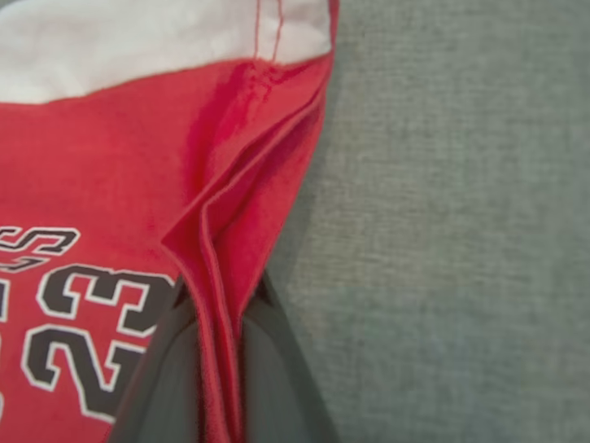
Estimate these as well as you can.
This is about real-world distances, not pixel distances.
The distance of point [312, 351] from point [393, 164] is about 4.8 centimeters.
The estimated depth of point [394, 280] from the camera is 9.8 centimeters.
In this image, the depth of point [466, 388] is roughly 9.4 centimeters.
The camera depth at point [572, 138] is 10.4 centimeters.
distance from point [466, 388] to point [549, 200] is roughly 4.5 centimeters
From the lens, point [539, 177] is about 10.2 centimeters away.
